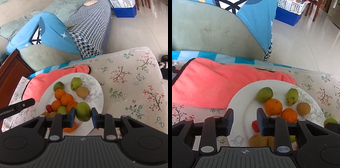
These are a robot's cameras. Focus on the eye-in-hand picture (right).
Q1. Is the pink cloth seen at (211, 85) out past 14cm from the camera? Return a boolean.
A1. True

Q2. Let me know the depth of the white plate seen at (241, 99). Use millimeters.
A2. Estimated at 248mm.

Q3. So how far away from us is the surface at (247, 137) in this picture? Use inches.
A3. Depth: 8.0in.

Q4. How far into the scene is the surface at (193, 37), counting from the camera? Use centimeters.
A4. Roughly 33.9cm from the viewpoint.

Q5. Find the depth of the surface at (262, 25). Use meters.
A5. That's 0.306m.

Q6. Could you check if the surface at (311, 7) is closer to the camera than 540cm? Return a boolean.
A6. True

